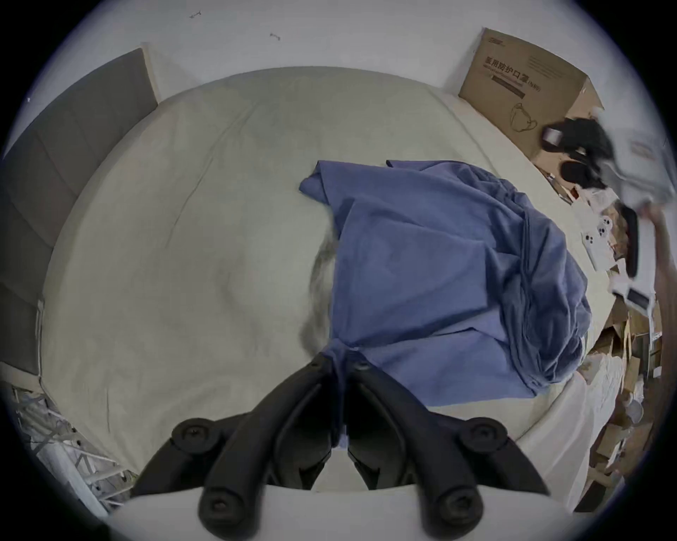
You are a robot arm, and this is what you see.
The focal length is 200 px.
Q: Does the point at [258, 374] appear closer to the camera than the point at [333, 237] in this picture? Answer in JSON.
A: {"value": true}
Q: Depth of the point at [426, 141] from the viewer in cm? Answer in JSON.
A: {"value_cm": 28.4}
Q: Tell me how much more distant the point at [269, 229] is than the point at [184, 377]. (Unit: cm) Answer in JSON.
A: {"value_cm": 6.1}
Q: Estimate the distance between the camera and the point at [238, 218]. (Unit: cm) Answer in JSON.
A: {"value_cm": 17.7}
